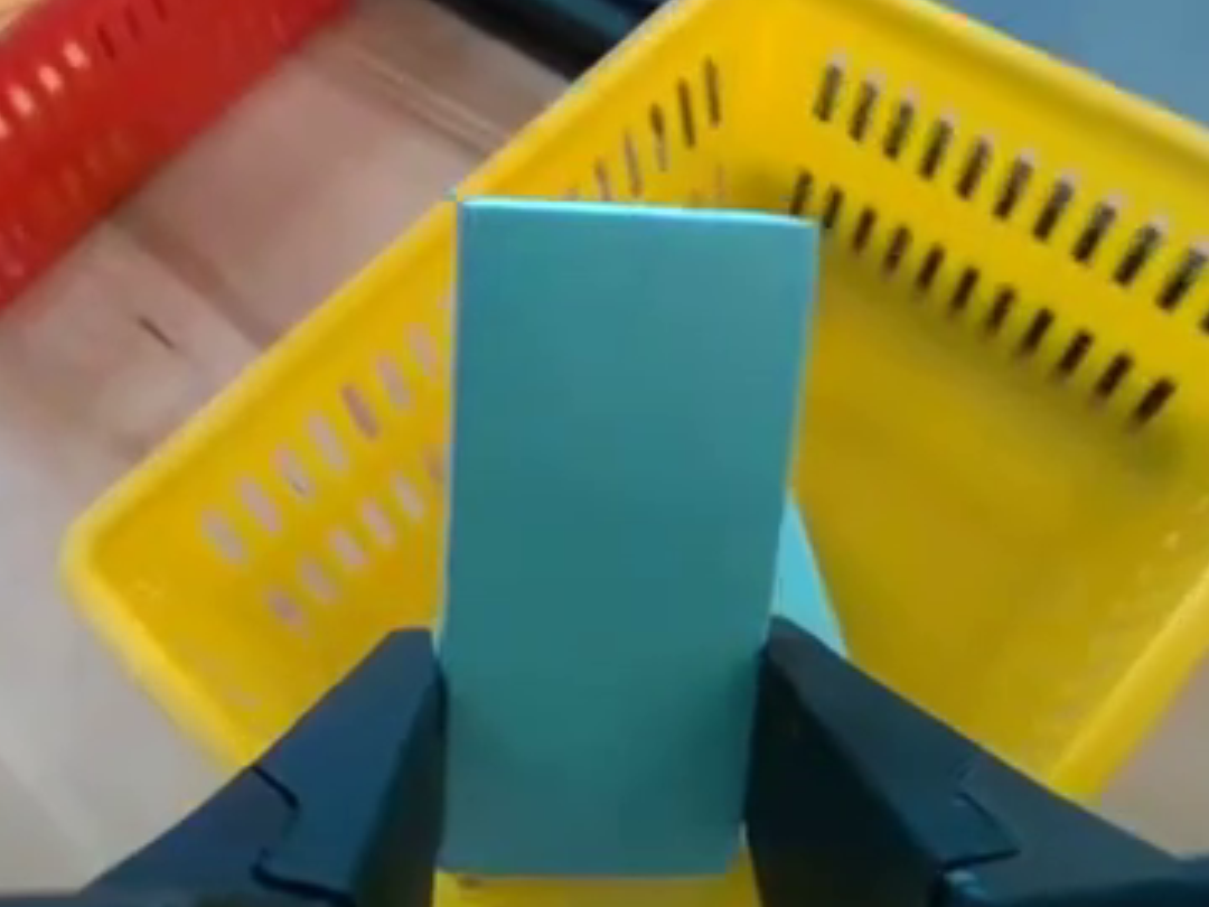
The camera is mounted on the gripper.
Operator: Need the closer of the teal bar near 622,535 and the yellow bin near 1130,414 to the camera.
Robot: The teal bar.
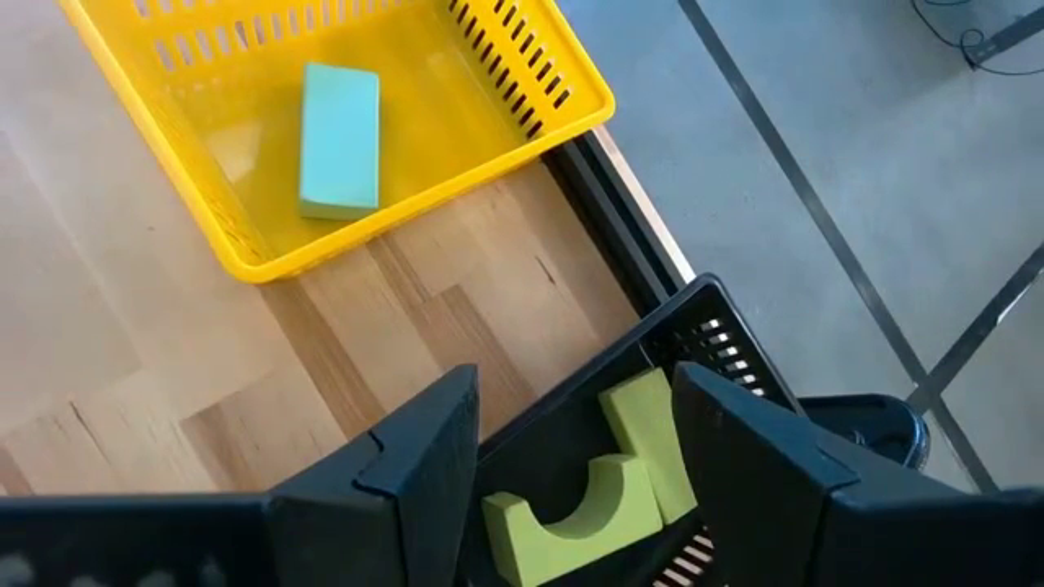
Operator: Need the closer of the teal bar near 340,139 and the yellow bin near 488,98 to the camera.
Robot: The teal bar.
